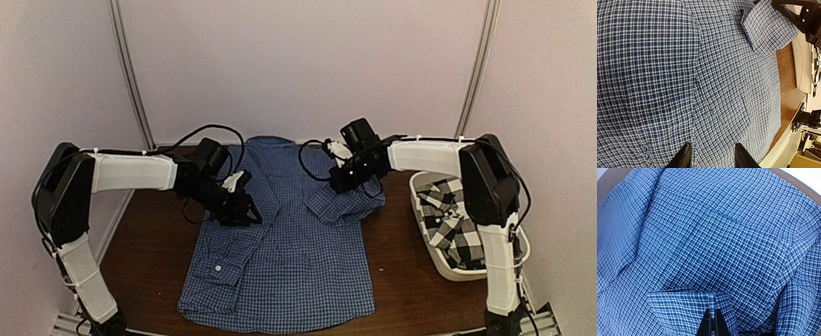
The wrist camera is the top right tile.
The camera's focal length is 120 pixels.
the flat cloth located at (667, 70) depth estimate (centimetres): 11.8
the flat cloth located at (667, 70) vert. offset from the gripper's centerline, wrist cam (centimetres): up by 5.4
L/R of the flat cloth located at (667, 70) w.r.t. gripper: left
